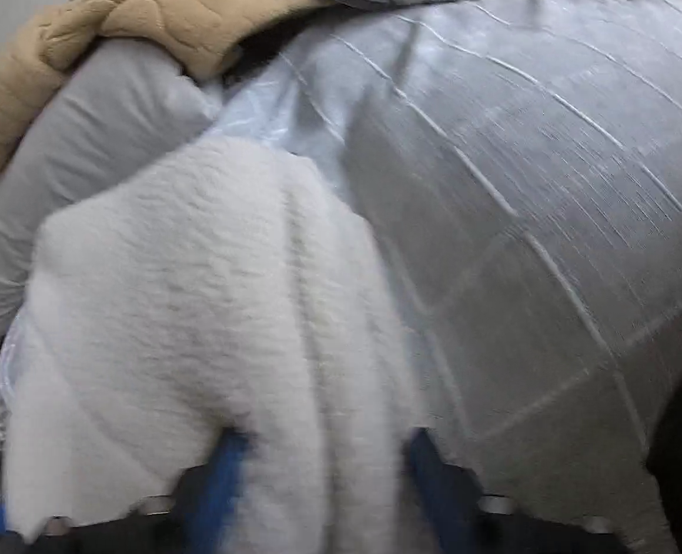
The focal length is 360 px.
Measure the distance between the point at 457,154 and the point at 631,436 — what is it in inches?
6.09

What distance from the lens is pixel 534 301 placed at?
129 millimetres

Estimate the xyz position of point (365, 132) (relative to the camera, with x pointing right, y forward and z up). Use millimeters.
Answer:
(18, 252, 107)

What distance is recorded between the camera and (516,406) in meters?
0.119

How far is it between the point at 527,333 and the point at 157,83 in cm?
43.6

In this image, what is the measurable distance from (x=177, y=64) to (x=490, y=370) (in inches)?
17.26

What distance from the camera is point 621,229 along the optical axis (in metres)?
0.113

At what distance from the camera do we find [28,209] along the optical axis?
40.6 centimetres

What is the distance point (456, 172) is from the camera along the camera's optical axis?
177 millimetres

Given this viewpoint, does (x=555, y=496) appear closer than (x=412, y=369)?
Yes

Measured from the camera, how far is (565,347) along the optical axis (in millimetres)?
114

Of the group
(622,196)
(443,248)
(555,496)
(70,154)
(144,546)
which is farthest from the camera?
(70,154)

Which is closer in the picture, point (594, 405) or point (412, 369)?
point (594, 405)

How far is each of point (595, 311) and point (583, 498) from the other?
67mm

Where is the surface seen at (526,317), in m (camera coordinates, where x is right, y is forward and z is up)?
(0.073, 0.129, -0.014)

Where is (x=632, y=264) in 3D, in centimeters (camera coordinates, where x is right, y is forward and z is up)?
(11.1, 10.5, 1.1)

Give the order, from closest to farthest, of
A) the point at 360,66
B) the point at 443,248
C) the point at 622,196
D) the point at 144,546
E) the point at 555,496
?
the point at 144,546
the point at 555,496
the point at 622,196
the point at 443,248
the point at 360,66

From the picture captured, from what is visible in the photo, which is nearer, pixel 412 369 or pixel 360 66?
pixel 412 369

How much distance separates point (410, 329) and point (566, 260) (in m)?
0.078

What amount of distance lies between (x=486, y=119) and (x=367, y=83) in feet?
0.480

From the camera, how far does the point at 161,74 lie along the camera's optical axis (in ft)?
1.116

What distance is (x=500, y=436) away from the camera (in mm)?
118

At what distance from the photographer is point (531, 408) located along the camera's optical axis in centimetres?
11.5
